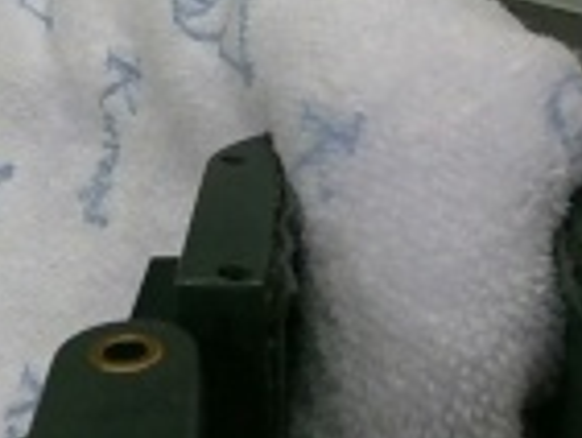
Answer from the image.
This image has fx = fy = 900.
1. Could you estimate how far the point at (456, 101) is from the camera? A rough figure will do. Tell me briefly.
The point at (456, 101) sits 9 centimeters from the camera.
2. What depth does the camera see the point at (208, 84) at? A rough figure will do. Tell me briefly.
Seen from the camera, the point at (208, 84) lies at a depth of 12 centimeters.
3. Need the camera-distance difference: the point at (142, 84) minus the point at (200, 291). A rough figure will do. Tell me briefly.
The range offset of the point at (142, 84) beyond the point at (200, 291) is 6 centimeters.
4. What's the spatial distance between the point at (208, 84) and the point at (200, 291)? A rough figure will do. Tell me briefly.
Between the point at (208, 84) and the point at (200, 291), the distance is 5 centimeters.
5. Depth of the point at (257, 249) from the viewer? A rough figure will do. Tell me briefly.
The camera is separated from the point at (257, 249) by 8 centimeters.
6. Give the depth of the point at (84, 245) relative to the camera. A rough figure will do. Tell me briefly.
The point at (84, 245) has a depth from the camera of 13 centimeters.
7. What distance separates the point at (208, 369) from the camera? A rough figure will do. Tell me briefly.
The depth of the point at (208, 369) is 8 centimeters.
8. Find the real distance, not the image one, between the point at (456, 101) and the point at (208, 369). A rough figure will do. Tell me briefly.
The real-world distance between the point at (456, 101) and the point at (208, 369) is approximately 4 centimeters.
